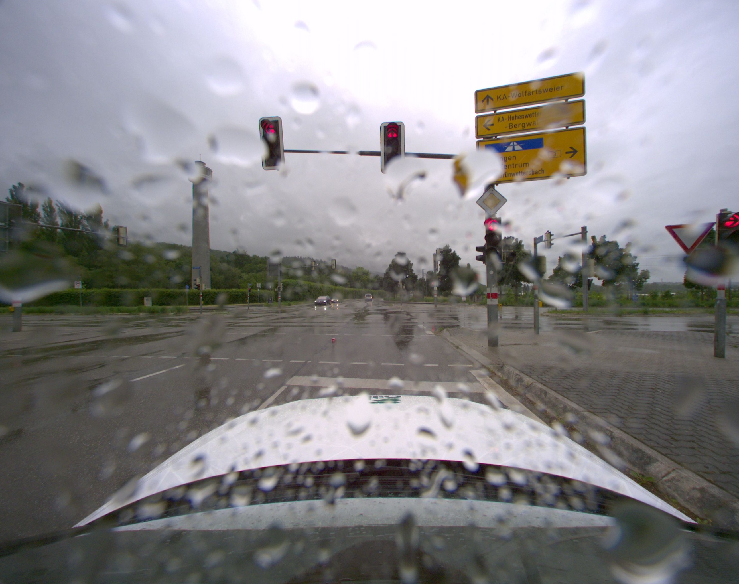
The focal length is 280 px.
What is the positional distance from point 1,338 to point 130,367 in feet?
34.3

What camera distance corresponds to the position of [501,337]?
8885mm

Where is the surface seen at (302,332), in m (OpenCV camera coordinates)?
(-2.91, 1.64, 11.08)

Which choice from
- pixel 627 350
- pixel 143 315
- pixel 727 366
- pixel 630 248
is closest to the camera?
pixel 727 366

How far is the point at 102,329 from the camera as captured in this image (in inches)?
540

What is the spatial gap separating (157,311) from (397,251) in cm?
3917

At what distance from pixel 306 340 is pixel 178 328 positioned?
816 cm

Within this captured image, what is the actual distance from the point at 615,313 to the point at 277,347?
1934 cm

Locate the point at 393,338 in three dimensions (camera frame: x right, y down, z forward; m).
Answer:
(0.61, 1.56, 9.13)

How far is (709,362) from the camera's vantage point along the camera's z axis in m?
5.74

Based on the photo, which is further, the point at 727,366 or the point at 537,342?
the point at 537,342

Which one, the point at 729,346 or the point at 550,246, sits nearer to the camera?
the point at 729,346

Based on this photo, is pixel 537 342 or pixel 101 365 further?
pixel 537 342

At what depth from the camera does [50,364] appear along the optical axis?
6.61 meters

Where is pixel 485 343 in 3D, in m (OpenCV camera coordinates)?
(3.12, 1.47, 7.78)

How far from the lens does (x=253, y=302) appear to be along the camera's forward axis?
5339cm

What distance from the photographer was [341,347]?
25.2 feet

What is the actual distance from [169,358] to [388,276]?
58116 millimetres

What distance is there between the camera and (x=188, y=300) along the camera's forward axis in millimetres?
44460

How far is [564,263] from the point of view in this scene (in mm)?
50762

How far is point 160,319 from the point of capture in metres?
25.4

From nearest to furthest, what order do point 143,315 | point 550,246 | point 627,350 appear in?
point 627,350, point 550,246, point 143,315

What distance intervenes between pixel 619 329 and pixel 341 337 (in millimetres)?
9980
